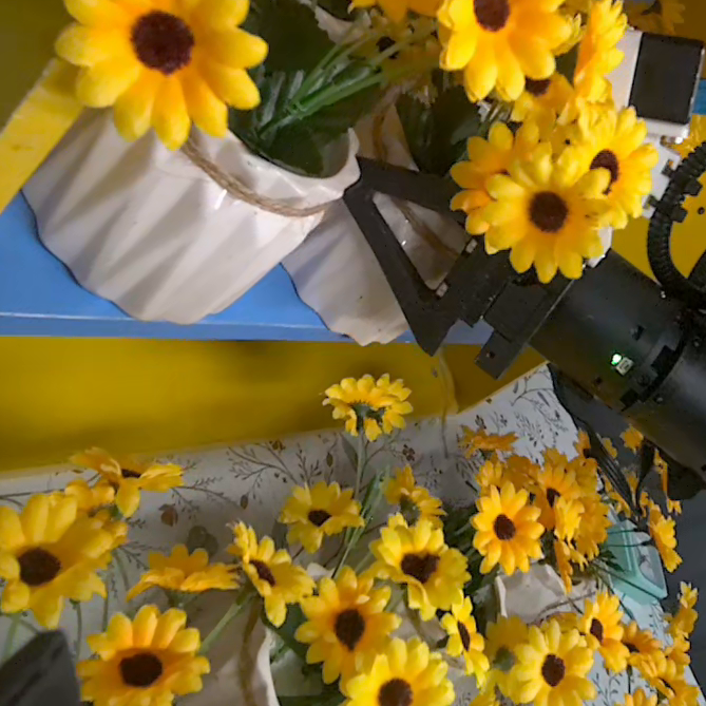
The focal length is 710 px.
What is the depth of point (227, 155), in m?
0.209
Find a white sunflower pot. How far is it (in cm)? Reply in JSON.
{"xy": [165, 229], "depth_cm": 22.0}
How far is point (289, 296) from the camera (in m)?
0.322
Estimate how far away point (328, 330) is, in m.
0.337
